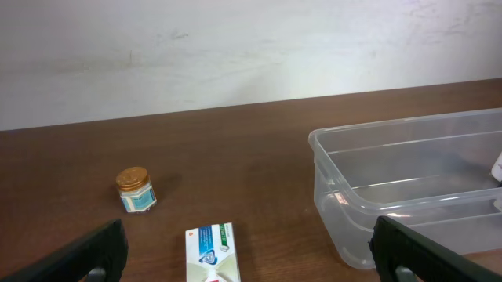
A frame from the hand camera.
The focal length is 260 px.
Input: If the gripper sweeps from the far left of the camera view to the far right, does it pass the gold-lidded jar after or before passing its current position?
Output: before
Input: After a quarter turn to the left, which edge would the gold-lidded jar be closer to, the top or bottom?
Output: bottom
